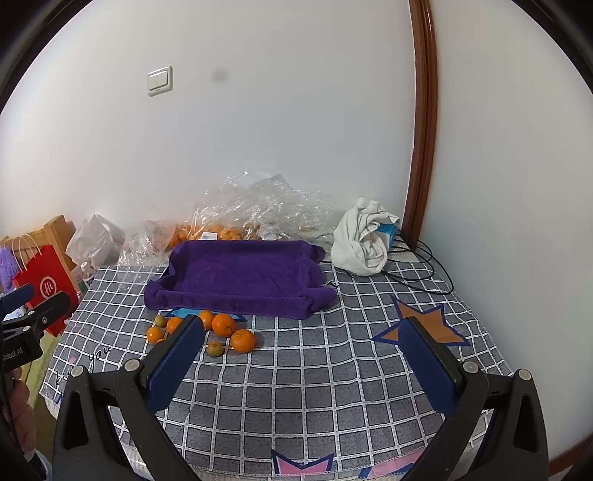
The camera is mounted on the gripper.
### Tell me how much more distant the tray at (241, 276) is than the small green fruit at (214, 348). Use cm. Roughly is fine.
approx. 18 centimeters

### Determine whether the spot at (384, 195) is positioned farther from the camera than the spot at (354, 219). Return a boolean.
true

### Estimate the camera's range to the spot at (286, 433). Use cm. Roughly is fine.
approx. 23 centimeters

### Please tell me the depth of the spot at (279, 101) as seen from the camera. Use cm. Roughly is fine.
approx. 54 centimeters

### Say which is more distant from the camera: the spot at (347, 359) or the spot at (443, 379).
the spot at (347, 359)

